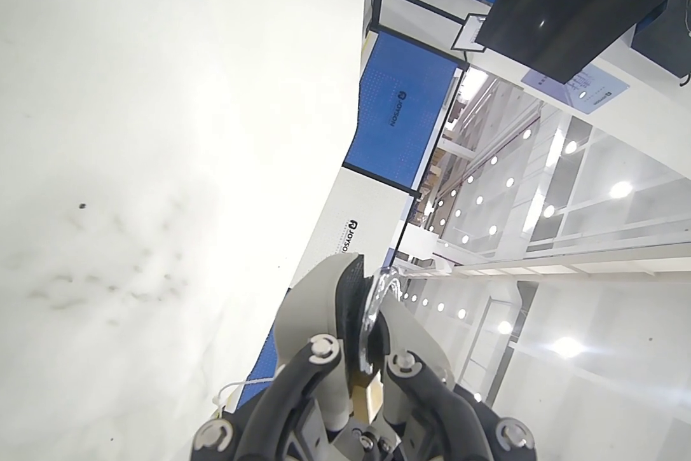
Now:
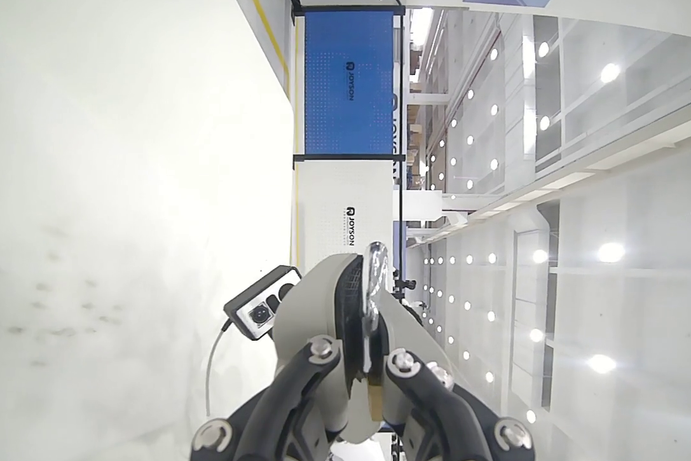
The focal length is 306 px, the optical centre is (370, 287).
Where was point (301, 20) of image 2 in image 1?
[373, 36]
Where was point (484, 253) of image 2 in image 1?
[456, 306]
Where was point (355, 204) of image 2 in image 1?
[359, 219]
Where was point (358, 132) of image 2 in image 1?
[385, 155]
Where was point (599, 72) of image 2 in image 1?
[611, 186]
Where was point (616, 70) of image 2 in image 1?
[627, 190]
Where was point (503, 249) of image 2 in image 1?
[474, 309]
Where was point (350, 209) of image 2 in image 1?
[353, 222]
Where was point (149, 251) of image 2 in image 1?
[227, 238]
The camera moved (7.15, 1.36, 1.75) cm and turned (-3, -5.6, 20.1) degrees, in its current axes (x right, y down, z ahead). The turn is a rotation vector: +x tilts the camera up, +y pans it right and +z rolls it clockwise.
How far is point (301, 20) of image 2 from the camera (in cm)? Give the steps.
Match in image 1: (373, 36)
Lens distortion: too large to triangulate
Depth ≈ 302.1 cm
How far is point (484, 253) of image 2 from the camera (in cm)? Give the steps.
Match in image 1: (456, 306)
Lens distortion: small
Corrected for the turn = (456, 306) rotated by (3, 5.6, -20.1) degrees = (487, 254)
Disparity in x = 487 - 484 = 3 px, too small to triangulate
Depth ≈ 574.3 cm
